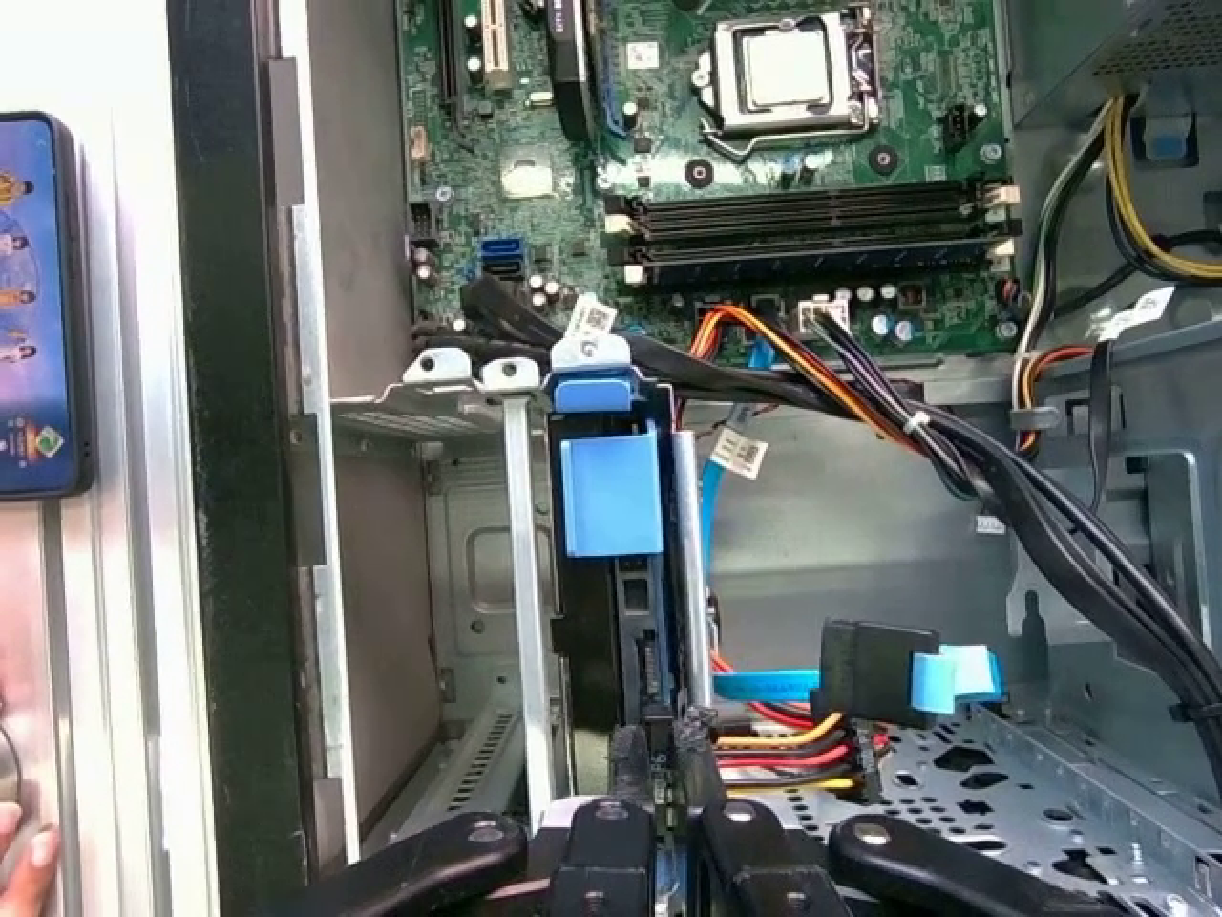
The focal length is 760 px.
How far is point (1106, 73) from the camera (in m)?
0.273
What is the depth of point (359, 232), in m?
0.256
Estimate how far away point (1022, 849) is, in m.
0.203
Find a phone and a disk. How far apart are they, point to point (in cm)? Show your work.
Phone: at (39, 308), depth ≈ 32.0 cm
Disk: at (611, 488), depth ≈ 16.6 cm
Offset across the image ≈ 25.6 cm
Depth offset = 32.0 - 16.6 = 15.4 cm
Distance = √(offset across the image² + depth offset²) = √(25.6² + 15.4²) = 29.9 cm
